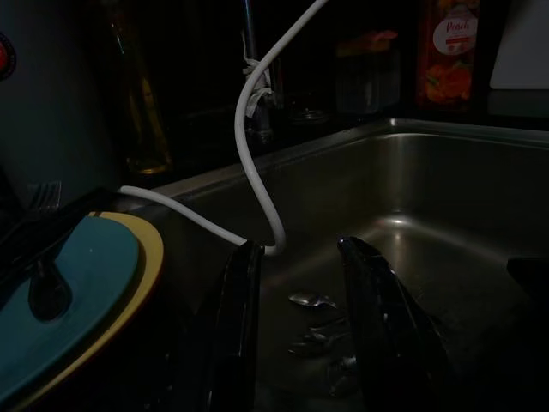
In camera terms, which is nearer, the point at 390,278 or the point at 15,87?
the point at 390,278

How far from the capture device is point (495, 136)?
534 mm

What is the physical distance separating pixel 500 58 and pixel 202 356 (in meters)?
0.874

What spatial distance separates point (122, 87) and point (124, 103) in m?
0.020

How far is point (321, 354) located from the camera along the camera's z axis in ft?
1.464

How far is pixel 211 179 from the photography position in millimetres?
495

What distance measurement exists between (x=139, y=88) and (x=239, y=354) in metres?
0.441

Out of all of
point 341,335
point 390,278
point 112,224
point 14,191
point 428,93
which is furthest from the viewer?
point 428,93

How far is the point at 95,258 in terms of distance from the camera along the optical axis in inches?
8.94

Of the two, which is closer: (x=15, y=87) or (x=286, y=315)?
(x=15, y=87)

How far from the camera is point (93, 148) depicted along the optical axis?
0.385 m

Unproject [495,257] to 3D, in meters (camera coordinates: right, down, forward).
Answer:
(0.355, 0.091, 0.551)

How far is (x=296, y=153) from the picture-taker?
56.7cm

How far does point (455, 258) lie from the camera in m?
0.574

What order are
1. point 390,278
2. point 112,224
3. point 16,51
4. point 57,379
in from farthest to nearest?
point 16,51
point 112,224
point 57,379
point 390,278

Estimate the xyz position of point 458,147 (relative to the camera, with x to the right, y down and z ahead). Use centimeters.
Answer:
(30.5, -8.9, 57.2)

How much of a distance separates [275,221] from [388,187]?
375 mm

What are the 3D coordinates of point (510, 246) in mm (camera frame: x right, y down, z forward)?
(371, 73, 538)

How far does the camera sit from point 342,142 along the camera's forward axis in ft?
1.993

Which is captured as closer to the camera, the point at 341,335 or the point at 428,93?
the point at 341,335

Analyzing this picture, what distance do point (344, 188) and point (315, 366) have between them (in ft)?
1.011

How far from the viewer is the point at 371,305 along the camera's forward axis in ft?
0.264

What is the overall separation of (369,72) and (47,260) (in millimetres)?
589
